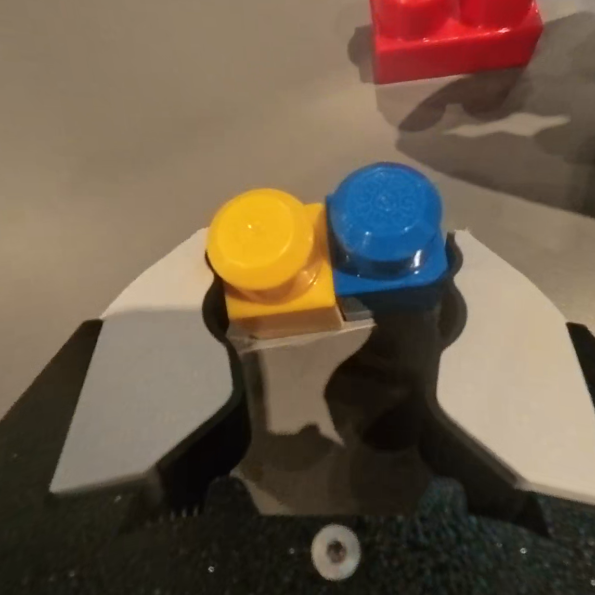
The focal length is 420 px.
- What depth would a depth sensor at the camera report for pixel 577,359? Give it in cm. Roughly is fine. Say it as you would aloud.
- eight centimetres
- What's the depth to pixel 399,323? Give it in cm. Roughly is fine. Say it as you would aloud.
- fifteen centimetres
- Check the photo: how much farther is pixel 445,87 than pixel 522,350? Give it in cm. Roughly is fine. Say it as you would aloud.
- eight centimetres
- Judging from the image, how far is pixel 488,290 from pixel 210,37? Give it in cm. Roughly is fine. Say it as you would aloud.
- eighteen centimetres
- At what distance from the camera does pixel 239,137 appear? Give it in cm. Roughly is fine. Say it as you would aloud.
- eighteen centimetres
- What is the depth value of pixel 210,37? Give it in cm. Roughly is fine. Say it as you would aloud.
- nineteen centimetres
